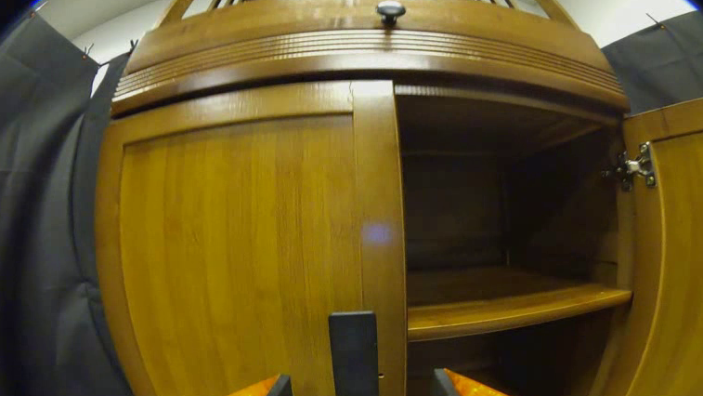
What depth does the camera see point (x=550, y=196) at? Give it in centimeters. 40.2 centimeters
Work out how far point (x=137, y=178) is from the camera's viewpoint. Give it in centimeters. 22.0 centimeters
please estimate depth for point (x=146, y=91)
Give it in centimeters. 22.5 centimeters
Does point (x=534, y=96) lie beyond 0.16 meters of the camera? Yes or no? yes
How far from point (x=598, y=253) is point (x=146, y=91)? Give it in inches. 21.6 inches
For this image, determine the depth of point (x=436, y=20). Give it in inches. 9.2 inches
